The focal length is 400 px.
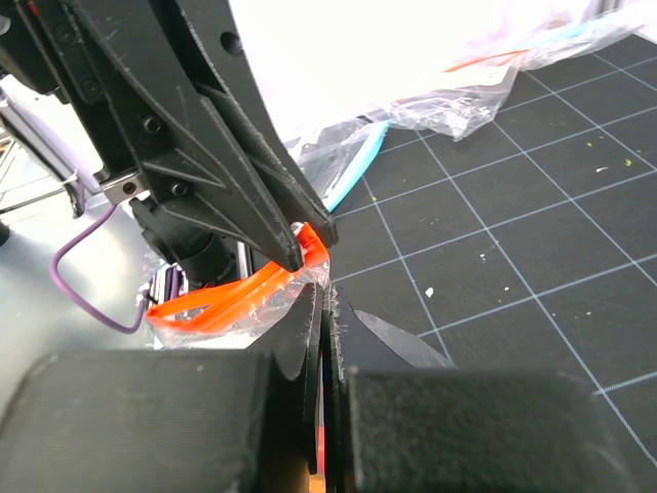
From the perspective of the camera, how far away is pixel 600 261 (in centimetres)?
41.9

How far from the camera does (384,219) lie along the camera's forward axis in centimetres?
53.3

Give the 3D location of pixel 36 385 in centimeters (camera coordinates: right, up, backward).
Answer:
(-2.4, -1.1, -3.2)

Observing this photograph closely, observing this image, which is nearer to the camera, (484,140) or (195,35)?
(195,35)

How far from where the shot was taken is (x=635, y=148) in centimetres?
50.5

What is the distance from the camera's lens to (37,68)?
15.1 centimetres

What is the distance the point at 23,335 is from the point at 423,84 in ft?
2.336

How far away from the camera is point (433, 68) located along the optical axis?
703mm

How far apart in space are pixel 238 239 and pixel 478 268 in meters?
0.352

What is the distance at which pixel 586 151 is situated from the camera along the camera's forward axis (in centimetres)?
52.2

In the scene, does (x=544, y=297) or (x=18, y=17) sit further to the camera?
(x=544, y=297)

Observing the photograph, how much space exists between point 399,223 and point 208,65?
40.4 cm

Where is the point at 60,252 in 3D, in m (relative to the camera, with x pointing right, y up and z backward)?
(-0.266, -0.006, -0.393)

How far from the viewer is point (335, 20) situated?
2.062 feet

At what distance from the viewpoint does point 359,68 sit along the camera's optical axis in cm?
69.4

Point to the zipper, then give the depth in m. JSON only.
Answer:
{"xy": [221, 298], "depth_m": 0.171}

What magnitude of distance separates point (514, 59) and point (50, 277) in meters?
0.803

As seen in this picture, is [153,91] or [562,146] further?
[562,146]
